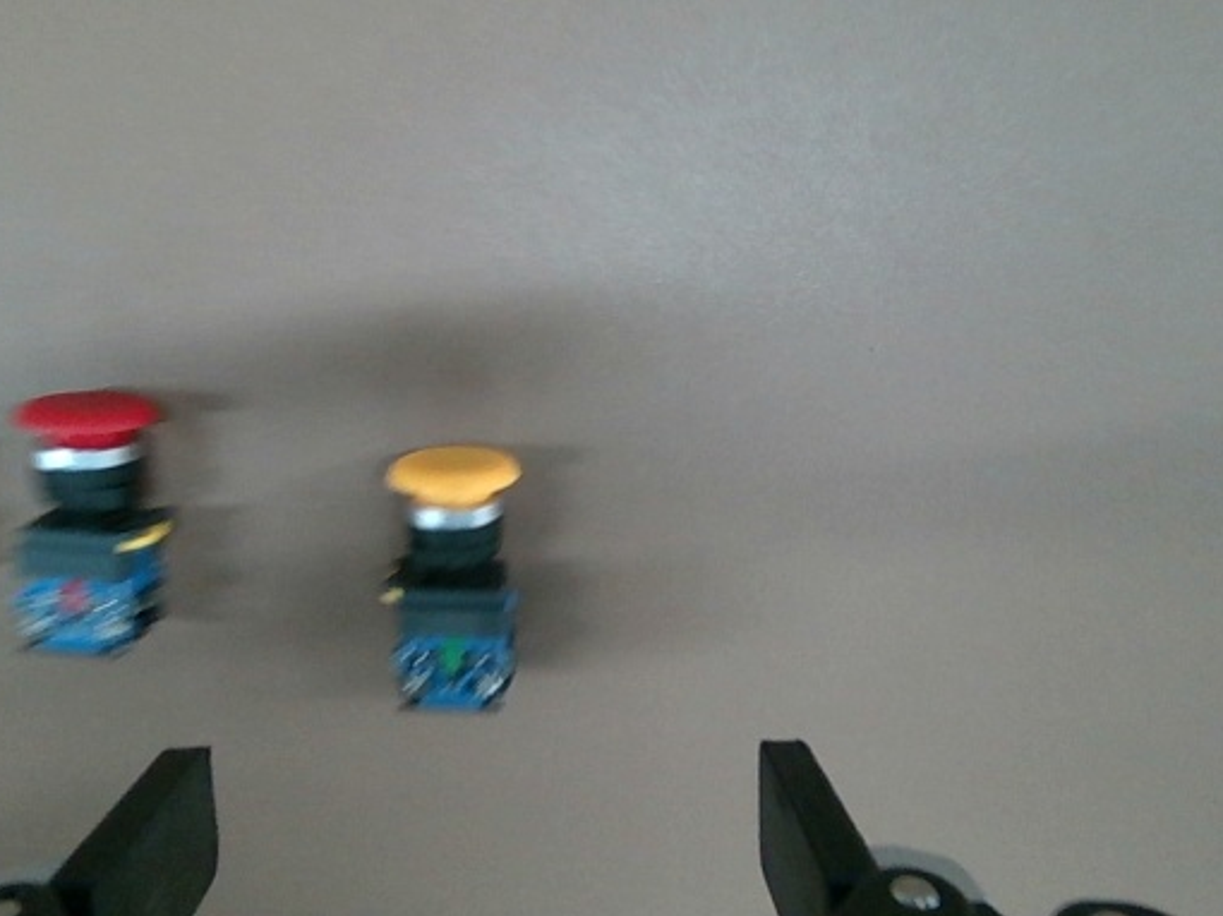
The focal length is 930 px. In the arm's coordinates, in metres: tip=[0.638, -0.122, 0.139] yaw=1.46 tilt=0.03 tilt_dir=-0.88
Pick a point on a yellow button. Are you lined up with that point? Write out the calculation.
Yellow button: at (452, 564)
Spot straight below the gripper: (521, 541)
Error right in the picture ≈ -0.020 m
Error up in the picture ≈ 0.001 m
Picture right, in the arm's axes = (cos(yaw), sin(yaw)) = (cos(1.46), sin(1.46)) = (0.111, 0.994)
Picture up, in the arm's axes = (-sin(yaw), cos(yaw)) = (-0.994, 0.111)
Move = error right * picture right + error up * picture up = -0.020 * (0.111, 0.994) + 0.001 * (-0.994, 0.111) = (-0.003, -0.020) m
Goal = tip + move = (0.638, -0.122) + (-0.003, -0.020) = (0.635, -0.142) m
Length of the move = sqrt((-0.003)^2 + (-0.020)^2) = 0.02022 m
Lined up (within 0.02 m)? 0.02022 >= 0.02, so no
